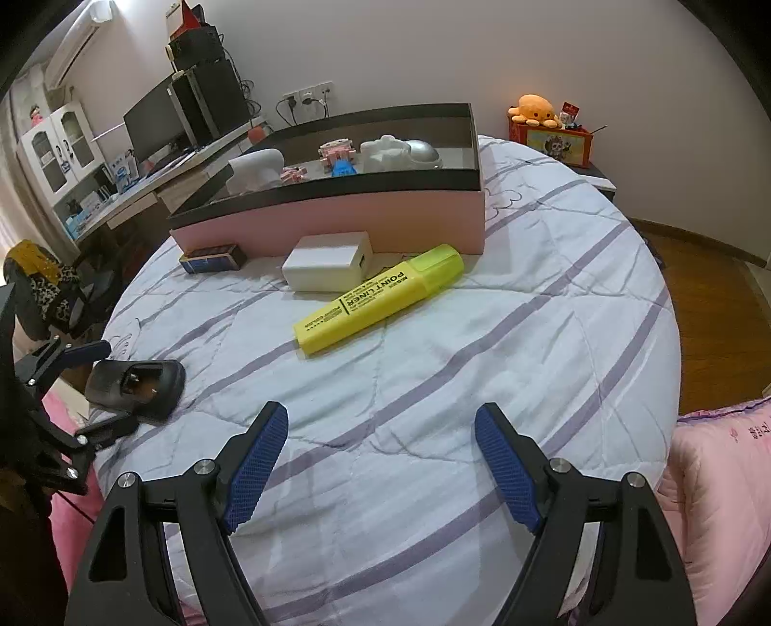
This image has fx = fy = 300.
How long is the yellow highlighter at column 410, row 281, as best you can tell in cm? Reply in plain English. I'd say 10.2 centimeters.
Estimate the small white box at column 325, row 261's real width, not how big it looks in the image. Give it in cm. Reply in plain English. Best guess: 5.6 centimeters.
Quick one: depth of the small white box at column 325, row 261 in cm? Reply in plain English. Estimated at 17.7 centimeters.
How far does the camera sit from the pink-walled box at column 429, row 205 in cm? Reply in plain English. The pink-walled box at column 429, row 205 sits about 16.4 centimeters away.
